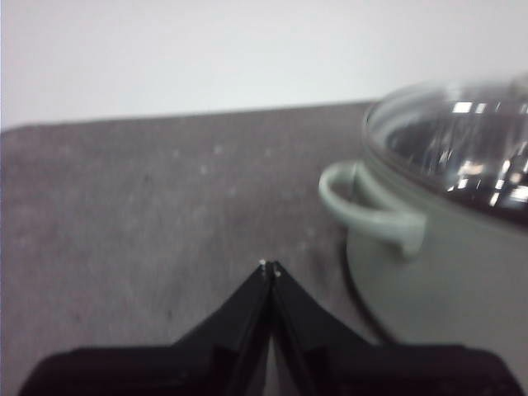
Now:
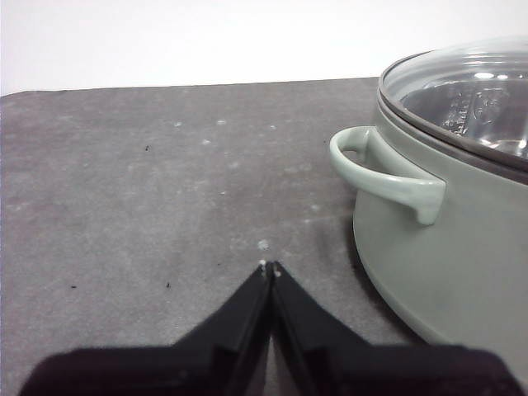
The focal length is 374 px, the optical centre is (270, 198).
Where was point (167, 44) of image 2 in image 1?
[165, 75]
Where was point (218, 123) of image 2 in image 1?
[215, 151]
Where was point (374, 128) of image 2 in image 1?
[361, 162]
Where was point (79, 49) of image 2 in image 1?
[79, 81]
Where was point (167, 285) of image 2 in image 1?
[169, 313]
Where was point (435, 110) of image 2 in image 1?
[418, 141]
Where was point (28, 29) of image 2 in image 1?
[29, 63]
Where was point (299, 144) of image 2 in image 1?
[294, 170]
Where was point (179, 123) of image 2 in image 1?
[177, 152]
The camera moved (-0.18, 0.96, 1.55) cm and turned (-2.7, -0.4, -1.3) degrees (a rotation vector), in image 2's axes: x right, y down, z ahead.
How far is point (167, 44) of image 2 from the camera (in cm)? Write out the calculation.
In image 1: (165, 75)
Lens distortion: small
Corrected for the turn = (165, 75) rotated by (2.7, 0.4, 1.3) degrees = (169, 53)
Shift in y = 53 − 44 = 9 px, too small to triangulate
Depth by eye ≈ 68.7 cm
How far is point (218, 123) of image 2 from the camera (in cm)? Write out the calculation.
In image 1: (215, 151)
Lens distortion: small
Corrected for the turn = (215, 151) rotated by (2.7, 0.4, 1.3) degrees = (219, 132)
Shift in y = 132 − 123 = 9 px, too small to triangulate
Depth by eye ≈ 56.5 cm
